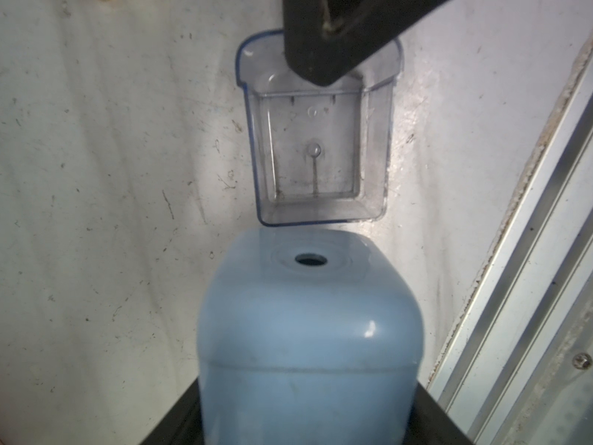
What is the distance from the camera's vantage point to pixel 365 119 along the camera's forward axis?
0.114m

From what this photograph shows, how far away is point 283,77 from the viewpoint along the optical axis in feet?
0.355

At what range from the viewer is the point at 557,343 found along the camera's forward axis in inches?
5.82

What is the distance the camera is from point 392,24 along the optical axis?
0.199 ft

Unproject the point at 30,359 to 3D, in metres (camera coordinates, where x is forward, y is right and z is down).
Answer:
(0.136, -0.146, 0.070)

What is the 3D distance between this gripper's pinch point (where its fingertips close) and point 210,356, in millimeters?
46

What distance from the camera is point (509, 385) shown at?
15.4 cm

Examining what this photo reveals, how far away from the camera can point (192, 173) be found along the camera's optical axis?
0.116m

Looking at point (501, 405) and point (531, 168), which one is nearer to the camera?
point (531, 168)

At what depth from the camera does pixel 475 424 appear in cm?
15.9

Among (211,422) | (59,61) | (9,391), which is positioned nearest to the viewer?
(211,422)

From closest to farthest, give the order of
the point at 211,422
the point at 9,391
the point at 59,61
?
the point at 211,422
the point at 59,61
the point at 9,391

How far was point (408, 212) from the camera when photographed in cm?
12.5

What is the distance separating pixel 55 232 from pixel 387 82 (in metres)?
0.169

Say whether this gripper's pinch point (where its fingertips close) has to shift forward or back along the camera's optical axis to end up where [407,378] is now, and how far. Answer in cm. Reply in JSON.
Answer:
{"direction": "back", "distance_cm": 2.9}

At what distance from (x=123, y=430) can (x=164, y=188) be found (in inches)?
5.65

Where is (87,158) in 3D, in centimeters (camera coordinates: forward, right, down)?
(11.3, -9.5, -2.7)

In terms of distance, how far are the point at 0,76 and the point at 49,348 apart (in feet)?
0.409

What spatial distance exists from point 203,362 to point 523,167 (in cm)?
15.8

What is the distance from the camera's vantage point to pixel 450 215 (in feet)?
0.416

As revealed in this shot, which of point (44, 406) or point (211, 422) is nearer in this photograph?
point (211, 422)

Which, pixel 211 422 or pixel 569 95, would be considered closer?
pixel 211 422

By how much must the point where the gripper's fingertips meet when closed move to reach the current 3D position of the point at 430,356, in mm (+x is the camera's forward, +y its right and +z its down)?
(52, 79, 23)

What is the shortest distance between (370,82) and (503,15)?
6.0cm

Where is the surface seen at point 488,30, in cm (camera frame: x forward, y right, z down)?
(10.8, 8.2, -7.7)

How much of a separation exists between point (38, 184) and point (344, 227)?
14.5 centimetres

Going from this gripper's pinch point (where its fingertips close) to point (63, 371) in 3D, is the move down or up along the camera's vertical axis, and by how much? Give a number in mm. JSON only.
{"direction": "down", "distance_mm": 27}
